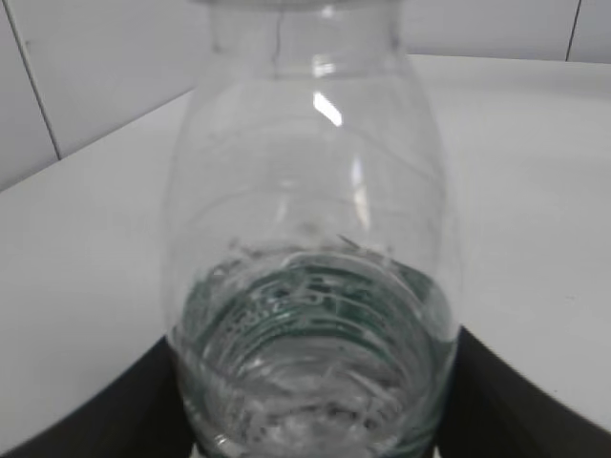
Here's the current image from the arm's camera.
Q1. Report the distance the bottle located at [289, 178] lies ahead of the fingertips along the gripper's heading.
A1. 223 mm along the approach axis.

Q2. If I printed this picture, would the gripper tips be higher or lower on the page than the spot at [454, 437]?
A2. The gripper tips are higher in the picture.

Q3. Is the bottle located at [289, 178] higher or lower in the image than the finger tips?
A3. In the image, the bottle located at [289, 178] appears higher than the finger tips.

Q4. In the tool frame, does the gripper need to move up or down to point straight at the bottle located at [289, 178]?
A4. The gripper should go down.

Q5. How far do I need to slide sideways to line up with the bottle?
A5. I'd say 16 mm to the left.

